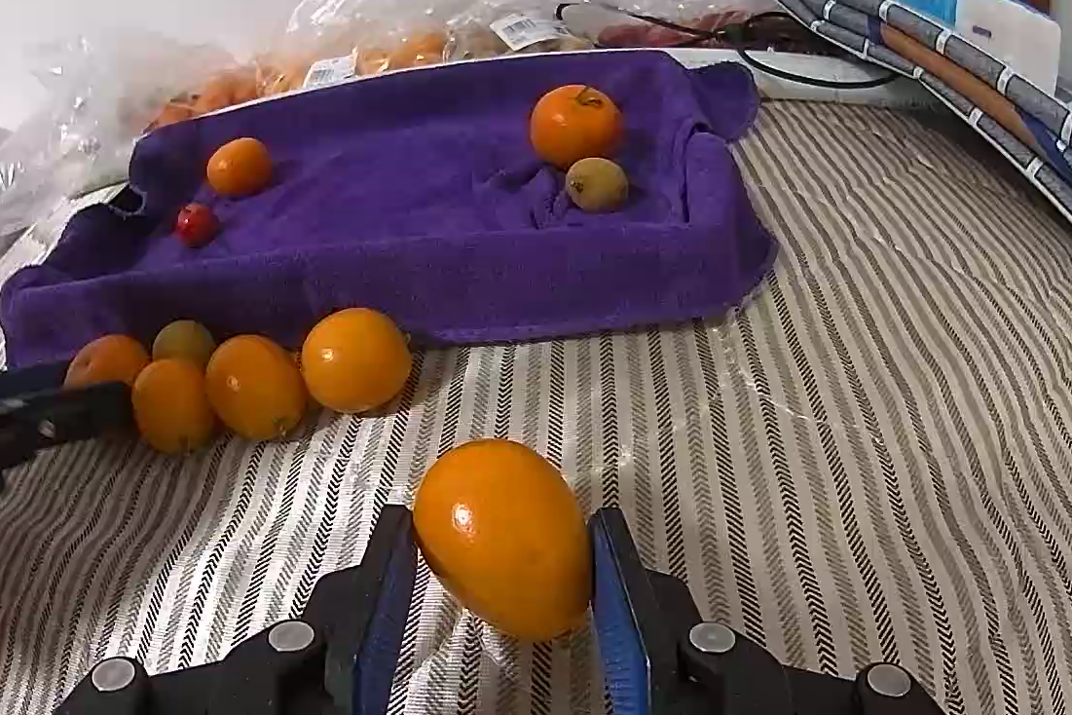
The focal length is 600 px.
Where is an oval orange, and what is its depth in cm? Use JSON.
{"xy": [505, 537], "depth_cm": 10.4}
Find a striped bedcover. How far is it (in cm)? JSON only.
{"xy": [929, 439], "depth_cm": 14.3}
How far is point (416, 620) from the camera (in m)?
0.134
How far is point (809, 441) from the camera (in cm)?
15.2
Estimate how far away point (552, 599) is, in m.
0.104
